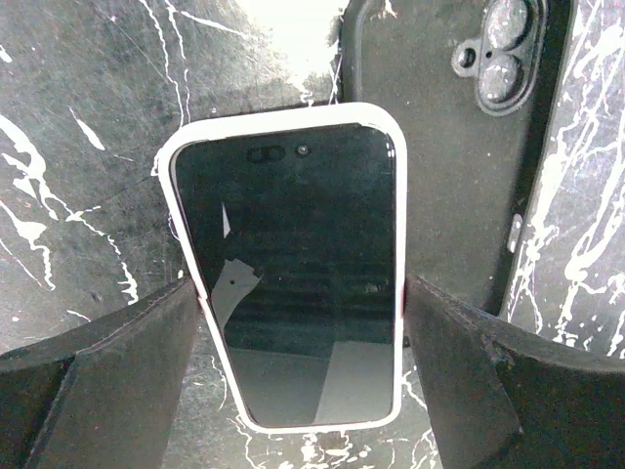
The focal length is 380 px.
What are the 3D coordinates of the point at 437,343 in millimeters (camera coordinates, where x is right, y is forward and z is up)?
(39, 114, -31)

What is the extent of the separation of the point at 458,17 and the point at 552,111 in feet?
0.173

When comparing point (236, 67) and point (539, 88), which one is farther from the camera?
point (539, 88)

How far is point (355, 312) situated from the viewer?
0.145m

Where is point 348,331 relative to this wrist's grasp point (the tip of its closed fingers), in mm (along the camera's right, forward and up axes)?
(19, 1, -19)

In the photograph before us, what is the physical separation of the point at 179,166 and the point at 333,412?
0.131 meters

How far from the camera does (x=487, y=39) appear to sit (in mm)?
127

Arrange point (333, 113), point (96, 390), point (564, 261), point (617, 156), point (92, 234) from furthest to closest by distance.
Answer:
1. point (564, 261)
2. point (617, 156)
3. point (92, 234)
4. point (333, 113)
5. point (96, 390)

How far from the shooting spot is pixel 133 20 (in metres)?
0.104

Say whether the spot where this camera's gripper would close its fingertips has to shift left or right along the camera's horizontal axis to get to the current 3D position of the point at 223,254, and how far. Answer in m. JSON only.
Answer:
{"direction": "left", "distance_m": 0.026}

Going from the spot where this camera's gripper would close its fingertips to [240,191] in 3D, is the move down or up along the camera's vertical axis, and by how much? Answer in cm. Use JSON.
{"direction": "up", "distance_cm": 3.2}

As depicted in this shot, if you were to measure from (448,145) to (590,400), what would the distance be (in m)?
0.106

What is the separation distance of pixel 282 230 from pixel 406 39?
7.3 centimetres

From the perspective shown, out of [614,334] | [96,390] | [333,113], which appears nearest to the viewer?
[96,390]

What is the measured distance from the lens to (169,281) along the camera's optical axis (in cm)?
14.7

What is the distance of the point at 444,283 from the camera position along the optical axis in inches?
7.03

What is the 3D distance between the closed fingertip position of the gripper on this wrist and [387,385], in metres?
0.063

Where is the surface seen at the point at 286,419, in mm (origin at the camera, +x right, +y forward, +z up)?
(-9, 181, -86)

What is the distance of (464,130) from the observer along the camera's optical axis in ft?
0.460

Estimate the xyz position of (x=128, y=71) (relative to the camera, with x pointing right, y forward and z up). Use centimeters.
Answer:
(-5.1, 11.0, 4.8)

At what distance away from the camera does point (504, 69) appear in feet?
0.438

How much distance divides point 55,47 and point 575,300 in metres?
0.265

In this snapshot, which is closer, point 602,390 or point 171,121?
point 602,390

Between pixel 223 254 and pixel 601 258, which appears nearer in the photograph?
pixel 223 254

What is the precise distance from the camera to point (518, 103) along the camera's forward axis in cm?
14.0

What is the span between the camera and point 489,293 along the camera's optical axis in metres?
0.189

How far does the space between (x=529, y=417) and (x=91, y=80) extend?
0.134 metres
